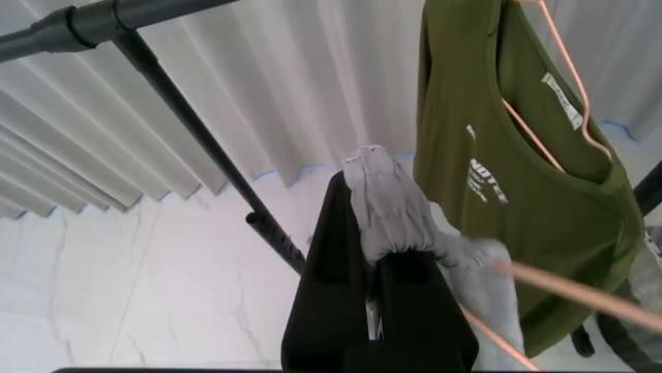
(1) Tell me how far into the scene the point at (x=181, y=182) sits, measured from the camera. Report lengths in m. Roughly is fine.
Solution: 1.60 m
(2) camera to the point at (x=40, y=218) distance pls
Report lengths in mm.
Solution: 1878 mm
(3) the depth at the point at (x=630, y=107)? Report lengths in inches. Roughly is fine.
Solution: 50 in
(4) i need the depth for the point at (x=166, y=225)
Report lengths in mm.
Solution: 1642 mm
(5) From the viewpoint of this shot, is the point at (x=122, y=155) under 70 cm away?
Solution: no
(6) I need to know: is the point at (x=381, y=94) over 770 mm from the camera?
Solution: yes
